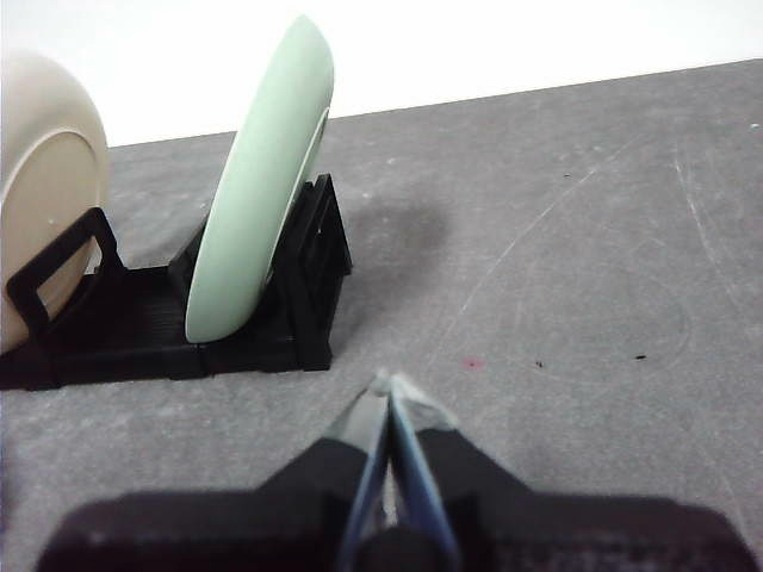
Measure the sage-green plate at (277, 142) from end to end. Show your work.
Physical span: about 17.3 cm
Endpoints: (202, 341), (319, 31)
Span in the image = sqrt((319 - 202)^2 + (341 - 31)^2) = 331 px
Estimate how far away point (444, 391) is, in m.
0.293
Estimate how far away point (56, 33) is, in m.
0.726
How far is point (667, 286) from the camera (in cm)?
33.5
